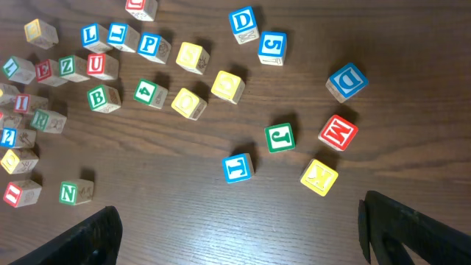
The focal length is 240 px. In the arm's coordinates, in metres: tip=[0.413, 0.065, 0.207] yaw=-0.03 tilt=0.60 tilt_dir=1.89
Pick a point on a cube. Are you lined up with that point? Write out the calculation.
Cube: pixel (188, 104)
Where the gripper would land if lowered straight down: (272, 180)
Offset right in the image ≈ -0.103 m
Offset up in the image ≈ 0.096 m
Image right, in the arm's axes = (cos(yaw), sin(yaw)) = (cos(-0.03), sin(-0.03)) = (1.000, -0.030)
Image up, in the arm's axes = (-sin(yaw), cos(yaw)) = (0.030, 1.000)
Move = offset right × image right + offset up × image up = -0.103 × (1.000, -0.030) + 0.096 × (0.030, 1.000) = (-0.100, 0.099) m
New position = tip + move = (0.413, 0.065) + (-0.100, 0.099) = (0.313, 0.164) m
Distance to move = √((-0.100)² + 0.099²) = 0.141 m
Lined up (within 0.02 m)? 0.141 ≥ 0.02, so no
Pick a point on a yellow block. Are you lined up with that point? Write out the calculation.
Yellow block: pixel (319, 177)
Where the gripper would land if lowered straight down: (272, 180)
Offset right in the image ≈ 0.053 m
Offset up in the image ≈ 0.007 m
Image right, in the arm's axes = (cos(yaw), sin(yaw)) = (cos(-0.03), sin(-0.03)) = (1.000, -0.030)
Image up, in the arm's axes = (-sin(yaw), cos(yaw)) = (0.030, 1.000)
Move = offset right × image right + offset up × image up = 0.053 × (1.000, -0.030) + 0.007 × (0.030, 1.000) = (0.053, 0.005) m
New position = tip + move = (0.413, 0.065) + (0.053, 0.005) = (0.466, 0.070) m
Distance to move = √(0.053² + 0.005²) = 0.053 m
Lined up (within 0.02 m)? 0.053 ≥ 0.02, so no
